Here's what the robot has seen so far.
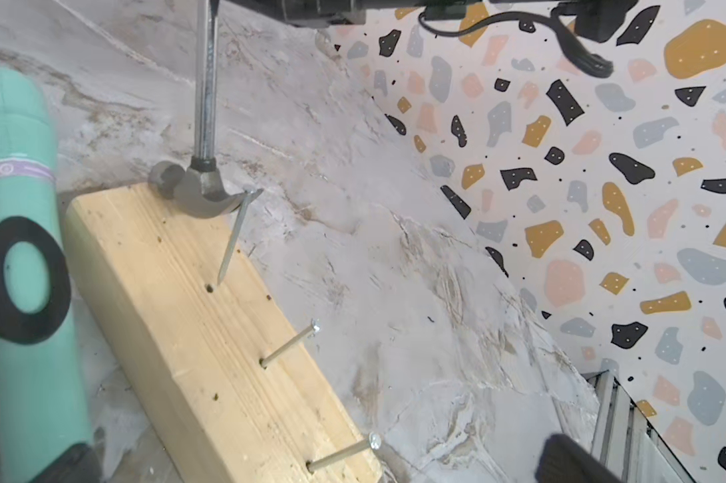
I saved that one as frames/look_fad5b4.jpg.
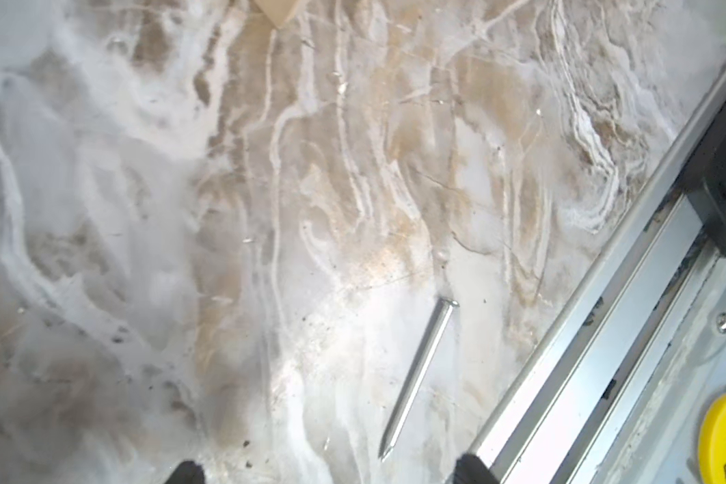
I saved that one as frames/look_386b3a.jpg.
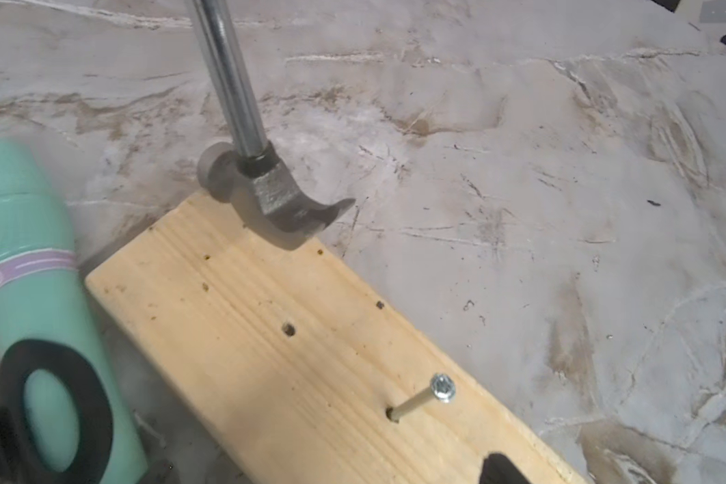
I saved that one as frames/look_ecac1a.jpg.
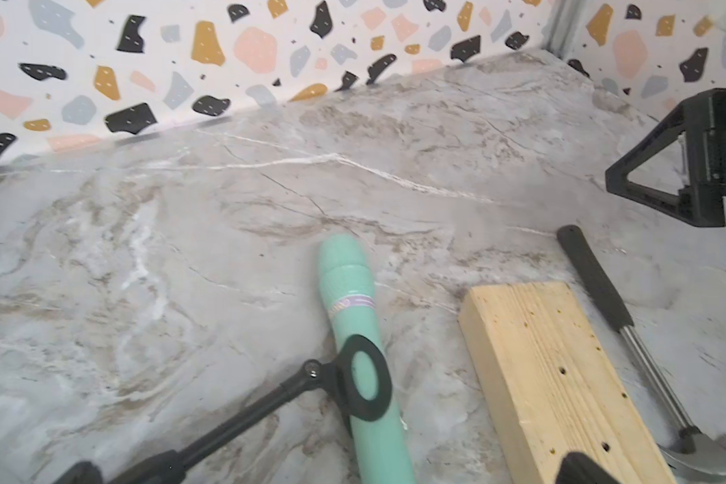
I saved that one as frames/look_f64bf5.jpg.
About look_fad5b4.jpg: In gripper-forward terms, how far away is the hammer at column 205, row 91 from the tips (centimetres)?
Close to 15.8 centimetres.
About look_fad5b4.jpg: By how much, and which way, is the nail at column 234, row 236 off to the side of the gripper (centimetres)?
Something like 4.4 centimetres left.
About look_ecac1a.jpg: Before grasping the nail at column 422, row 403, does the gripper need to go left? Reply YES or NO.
NO
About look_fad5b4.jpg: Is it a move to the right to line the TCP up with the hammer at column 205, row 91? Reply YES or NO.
NO
